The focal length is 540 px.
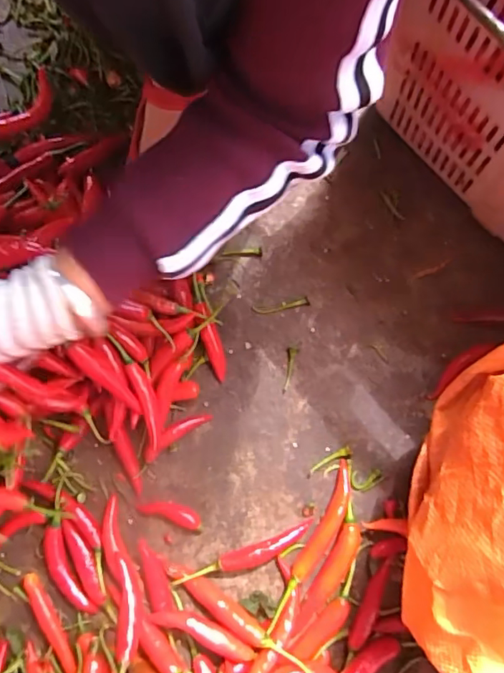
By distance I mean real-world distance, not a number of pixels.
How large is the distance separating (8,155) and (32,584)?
0.454 m

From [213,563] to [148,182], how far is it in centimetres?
36.5

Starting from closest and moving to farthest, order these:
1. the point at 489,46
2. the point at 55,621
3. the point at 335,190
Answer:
1. the point at 489,46
2. the point at 55,621
3. the point at 335,190

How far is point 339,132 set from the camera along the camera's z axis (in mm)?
338

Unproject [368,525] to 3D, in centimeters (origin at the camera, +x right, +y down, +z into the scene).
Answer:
(11.5, 18.6, 52.9)

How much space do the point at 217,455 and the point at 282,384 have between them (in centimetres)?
9.9

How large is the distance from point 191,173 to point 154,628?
15.96 inches

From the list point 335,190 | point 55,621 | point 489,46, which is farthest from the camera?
point 335,190

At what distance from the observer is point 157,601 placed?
1.647ft

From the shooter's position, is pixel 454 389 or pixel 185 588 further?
pixel 185 588

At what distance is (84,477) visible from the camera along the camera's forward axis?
540 mm

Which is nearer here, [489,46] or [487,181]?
[489,46]

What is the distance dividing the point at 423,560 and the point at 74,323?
0.285 metres

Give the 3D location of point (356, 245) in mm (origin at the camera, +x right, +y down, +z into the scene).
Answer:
(115, -99, 588)

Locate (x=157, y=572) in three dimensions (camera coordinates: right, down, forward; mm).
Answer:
(-90, 225, 510)

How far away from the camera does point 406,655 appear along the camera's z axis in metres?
0.509

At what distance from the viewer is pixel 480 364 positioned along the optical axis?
411mm

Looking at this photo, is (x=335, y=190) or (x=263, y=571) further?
(x=335, y=190)

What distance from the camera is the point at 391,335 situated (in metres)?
0.569

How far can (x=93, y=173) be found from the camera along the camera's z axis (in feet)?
1.971

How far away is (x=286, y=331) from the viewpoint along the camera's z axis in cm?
57.2

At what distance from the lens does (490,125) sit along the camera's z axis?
461 millimetres

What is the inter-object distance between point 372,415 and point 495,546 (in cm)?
23.3
